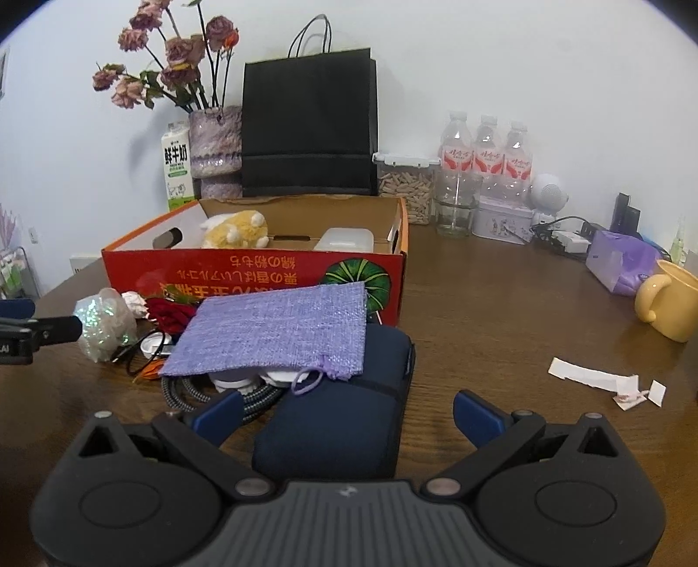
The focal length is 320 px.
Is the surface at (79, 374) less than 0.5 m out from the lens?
yes
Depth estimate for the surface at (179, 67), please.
0.391 m
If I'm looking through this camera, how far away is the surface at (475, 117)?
0.529 m
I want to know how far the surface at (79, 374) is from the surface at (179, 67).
0.526 m
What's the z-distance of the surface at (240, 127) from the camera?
0.561 m
